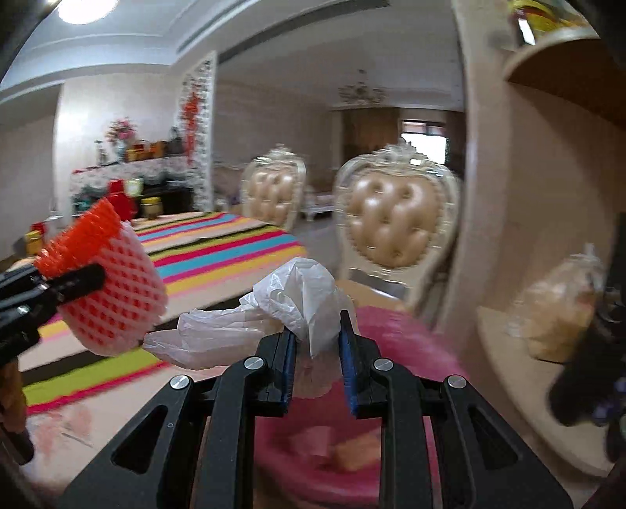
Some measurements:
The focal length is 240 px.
The pink-lined bin near <394, 344> and the crumpled white plastic bag near <297, 301>: which one is nearer to the camera? Answer in a sentence.
Between the pink-lined bin near <394, 344> and the crumpled white plastic bag near <297, 301>, the lens is nearest to the crumpled white plastic bag.
Tell me the distance from the viewpoint to the surface at <301, 260>. Answer in a sentence.
In camera coordinates, the surface at <301, 260> has a depth of 0.4 ft.
Please compute the straight-line distance between the pink-lined bin near <394, 344> and the crumpled white plastic bag near <297, 301>. Answer in a sentence.
The actual distance between the pink-lined bin near <394, 344> and the crumpled white plastic bag near <297, 301> is close to 0.8 ft.
Range to the surface at <357, 244>? Answer in a sentence.
Seen from the camera, the surface at <357, 244> lies at a depth of 3.4 ft.
In this picture, how far from the camera is the surface at <179, 201>? Answer in a sentence.
The distance between the camera and the surface at <179, 201> comes out to 8.5 ft.
Please tell me the depth of the surface at <148, 172> as seen from the camera. Answer in a sentence.
The picture puts the surface at <148, 172> at a depth of 7.3 ft.
